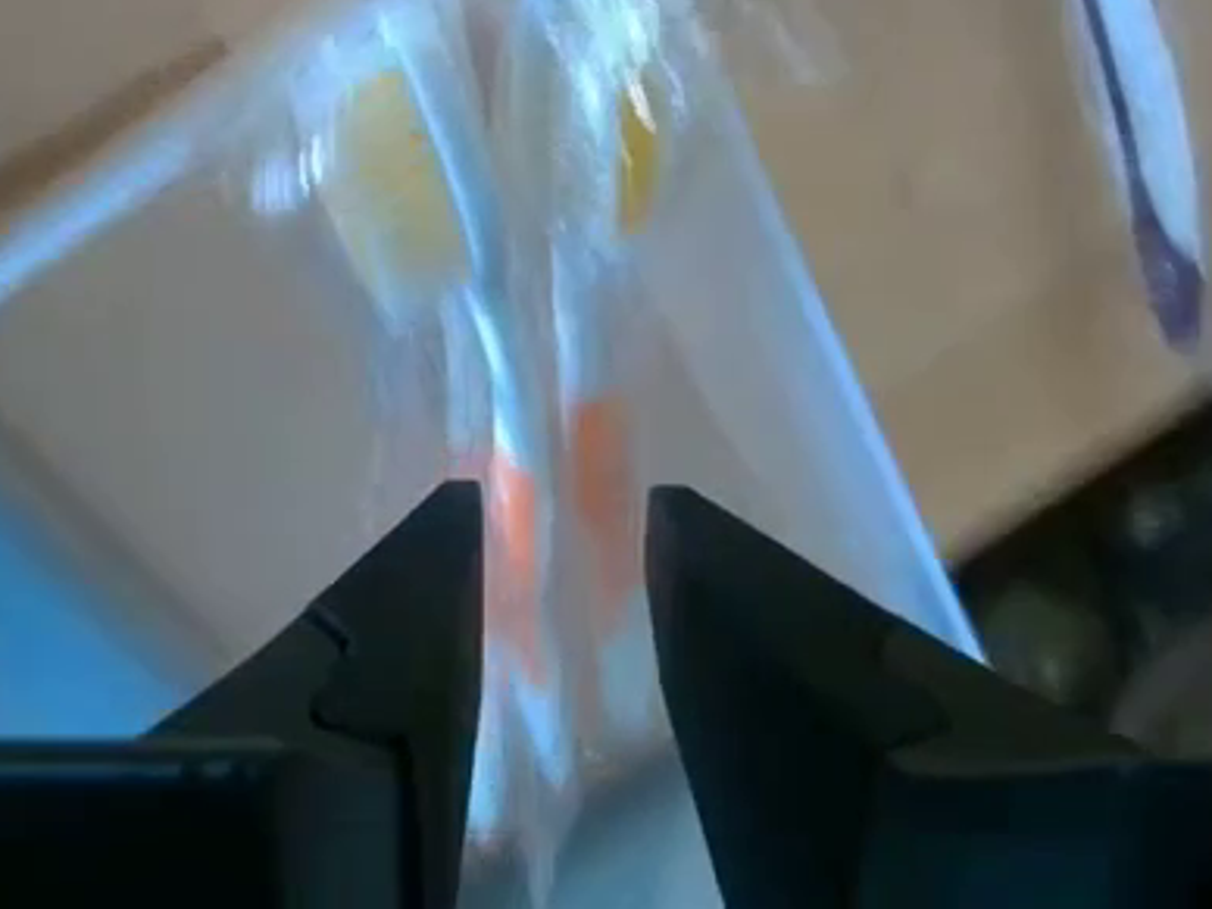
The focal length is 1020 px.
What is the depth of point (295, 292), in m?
0.180
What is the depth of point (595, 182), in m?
0.180
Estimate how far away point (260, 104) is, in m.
0.165
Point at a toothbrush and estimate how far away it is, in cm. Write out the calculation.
Position in the image: (1141, 110)
Opposite edges: (1095, 68), (1170, 46)
Size in the image = √((1170 − 1095)² + (68 − 46)²) = 78 px
Real size ≈ 1.6 cm
Distance from the camera = focal length × real size ÷ size in the image = 1020 × 1.6 ÷ 78 = 20.9 cm
